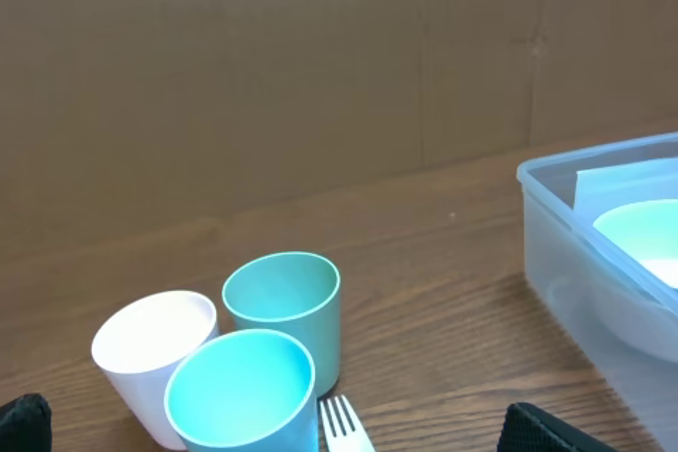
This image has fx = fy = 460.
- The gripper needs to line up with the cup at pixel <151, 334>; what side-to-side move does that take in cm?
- Left: 8.4 centimetres
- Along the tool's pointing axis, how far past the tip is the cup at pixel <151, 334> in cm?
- About 17.7 centimetres
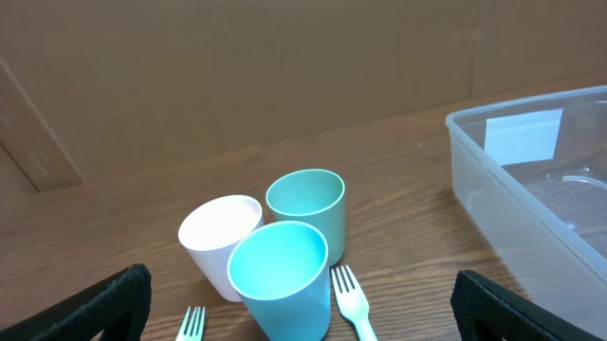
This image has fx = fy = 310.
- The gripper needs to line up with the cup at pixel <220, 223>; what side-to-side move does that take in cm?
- Left: 8.2 centimetres
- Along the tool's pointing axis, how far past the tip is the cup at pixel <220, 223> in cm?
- About 17.9 centimetres
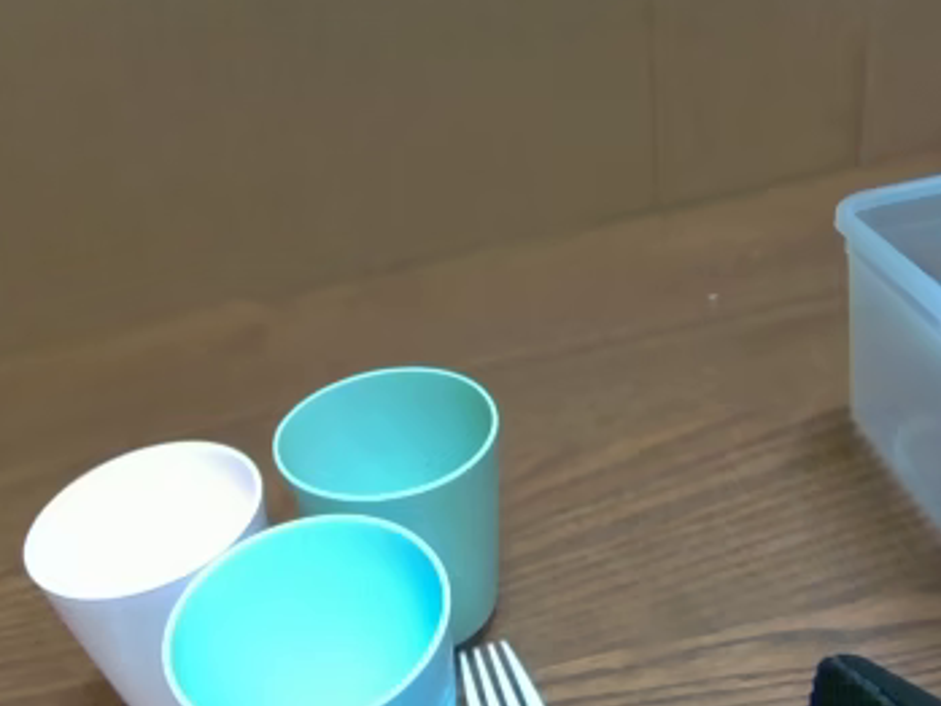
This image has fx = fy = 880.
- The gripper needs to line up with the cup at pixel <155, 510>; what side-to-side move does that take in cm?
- Left: 7.8 centimetres
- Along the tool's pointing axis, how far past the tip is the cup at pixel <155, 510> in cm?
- About 18.0 centimetres
